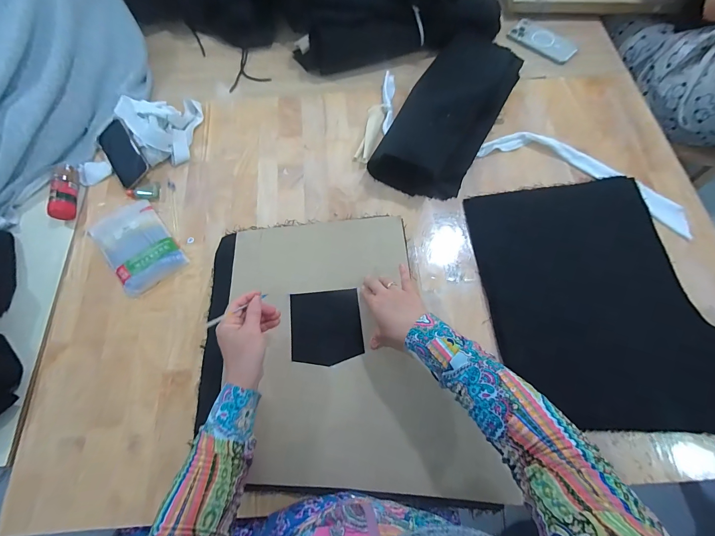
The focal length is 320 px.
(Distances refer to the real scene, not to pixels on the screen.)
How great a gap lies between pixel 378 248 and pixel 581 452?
382 mm

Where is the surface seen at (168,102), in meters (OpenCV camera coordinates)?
(-0.424, -0.371, 0.702)

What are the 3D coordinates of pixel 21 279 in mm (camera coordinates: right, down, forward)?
(-609, 21, 563)

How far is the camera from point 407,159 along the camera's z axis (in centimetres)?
54.2

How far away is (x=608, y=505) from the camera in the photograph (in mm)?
257

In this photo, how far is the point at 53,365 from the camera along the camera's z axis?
51.3 centimetres

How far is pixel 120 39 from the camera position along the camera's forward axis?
0.692m

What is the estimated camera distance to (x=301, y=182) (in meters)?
0.647

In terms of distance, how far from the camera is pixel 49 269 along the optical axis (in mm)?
566

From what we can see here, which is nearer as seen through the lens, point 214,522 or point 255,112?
point 214,522

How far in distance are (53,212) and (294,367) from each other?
0.540 meters

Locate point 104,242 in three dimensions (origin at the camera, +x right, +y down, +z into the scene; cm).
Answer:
(-47.1, -4.7, 58.2)

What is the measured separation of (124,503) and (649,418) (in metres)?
0.771

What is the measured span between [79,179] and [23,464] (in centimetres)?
50.0

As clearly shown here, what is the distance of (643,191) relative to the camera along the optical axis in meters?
0.622

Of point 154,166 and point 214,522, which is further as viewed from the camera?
point 154,166

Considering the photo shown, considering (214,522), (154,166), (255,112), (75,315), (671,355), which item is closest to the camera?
(214,522)

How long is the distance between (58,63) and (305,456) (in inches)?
34.33

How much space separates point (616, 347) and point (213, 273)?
0.700 meters

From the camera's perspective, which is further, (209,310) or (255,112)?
(255,112)

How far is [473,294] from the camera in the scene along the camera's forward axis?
559mm

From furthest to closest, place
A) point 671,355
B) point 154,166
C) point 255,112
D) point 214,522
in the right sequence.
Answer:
point 255,112 → point 154,166 → point 671,355 → point 214,522

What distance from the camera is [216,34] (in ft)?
2.619
